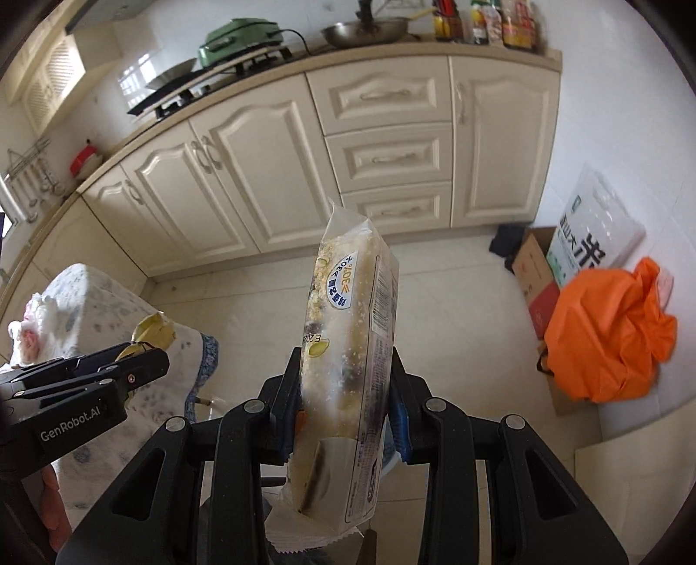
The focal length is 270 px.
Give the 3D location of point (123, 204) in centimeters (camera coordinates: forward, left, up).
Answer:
(85.9, 96.9, 36.0)

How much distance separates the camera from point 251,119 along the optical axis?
660mm

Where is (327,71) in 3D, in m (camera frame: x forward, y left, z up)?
(0.550, 0.039, 0.575)

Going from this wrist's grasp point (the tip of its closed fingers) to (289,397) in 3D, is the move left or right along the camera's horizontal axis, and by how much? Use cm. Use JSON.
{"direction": "left", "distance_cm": 1.9}

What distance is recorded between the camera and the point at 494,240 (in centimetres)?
96.7

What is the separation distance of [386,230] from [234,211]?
59.1cm

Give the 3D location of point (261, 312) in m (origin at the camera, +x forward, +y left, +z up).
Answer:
(1.043, 0.321, -0.107)

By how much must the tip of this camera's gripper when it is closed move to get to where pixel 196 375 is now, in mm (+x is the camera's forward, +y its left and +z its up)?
(232, 228, -104)

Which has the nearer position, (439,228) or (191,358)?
(191,358)

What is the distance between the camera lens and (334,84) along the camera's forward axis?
0.583 metres

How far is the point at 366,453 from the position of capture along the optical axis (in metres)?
0.078

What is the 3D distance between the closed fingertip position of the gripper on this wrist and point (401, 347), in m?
0.746

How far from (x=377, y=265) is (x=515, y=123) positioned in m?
0.903

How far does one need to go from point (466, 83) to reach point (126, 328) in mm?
931

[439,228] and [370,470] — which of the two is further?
[439,228]

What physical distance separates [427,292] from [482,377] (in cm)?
36.4

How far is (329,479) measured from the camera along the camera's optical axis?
0.069 metres

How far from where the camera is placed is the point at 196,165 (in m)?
0.770

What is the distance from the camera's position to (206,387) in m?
0.885

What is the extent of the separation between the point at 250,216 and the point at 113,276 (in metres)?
0.848

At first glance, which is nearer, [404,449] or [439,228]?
[404,449]

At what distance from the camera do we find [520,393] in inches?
25.10

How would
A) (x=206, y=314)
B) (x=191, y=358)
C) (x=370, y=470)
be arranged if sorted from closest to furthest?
(x=370, y=470)
(x=191, y=358)
(x=206, y=314)

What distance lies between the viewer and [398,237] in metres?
1.071

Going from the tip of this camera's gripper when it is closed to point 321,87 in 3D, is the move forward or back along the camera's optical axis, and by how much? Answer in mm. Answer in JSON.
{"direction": "forward", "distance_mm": 462}

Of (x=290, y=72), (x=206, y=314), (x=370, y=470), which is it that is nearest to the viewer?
(x=370, y=470)

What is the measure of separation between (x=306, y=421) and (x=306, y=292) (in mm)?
985
